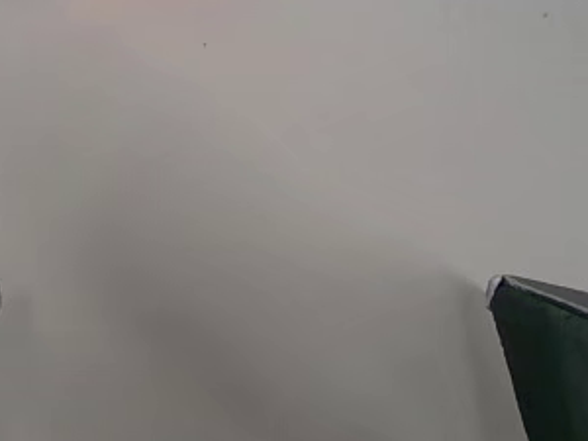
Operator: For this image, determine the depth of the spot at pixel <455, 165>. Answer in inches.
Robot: 4.8 in
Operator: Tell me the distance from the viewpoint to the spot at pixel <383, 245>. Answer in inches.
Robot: 4.6 in
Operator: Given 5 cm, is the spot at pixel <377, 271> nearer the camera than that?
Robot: nope
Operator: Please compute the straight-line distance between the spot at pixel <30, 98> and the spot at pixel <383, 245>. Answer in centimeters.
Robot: 6.5 cm
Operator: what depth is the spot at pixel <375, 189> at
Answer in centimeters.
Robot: 12.1 cm
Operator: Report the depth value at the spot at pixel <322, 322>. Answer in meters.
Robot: 0.112 m
